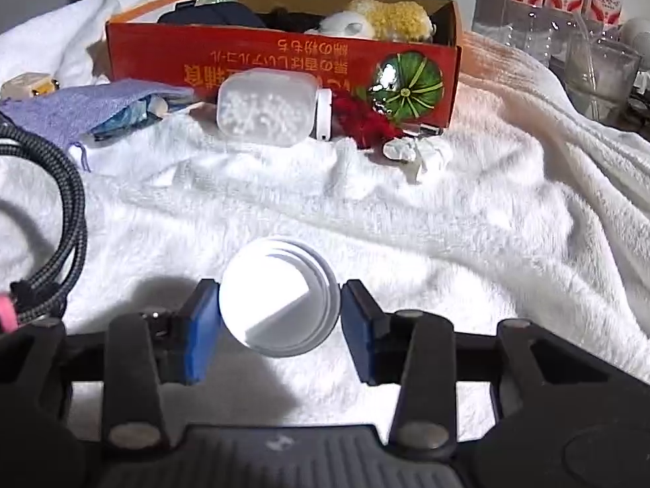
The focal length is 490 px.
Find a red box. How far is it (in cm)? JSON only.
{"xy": [280, 46], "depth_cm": 39.4}
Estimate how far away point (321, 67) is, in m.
0.39
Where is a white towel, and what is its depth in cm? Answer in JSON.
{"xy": [479, 228], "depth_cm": 24.3}
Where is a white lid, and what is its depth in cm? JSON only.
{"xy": [280, 304], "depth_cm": 13.7}
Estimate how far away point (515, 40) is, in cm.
69.7
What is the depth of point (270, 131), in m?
0.33
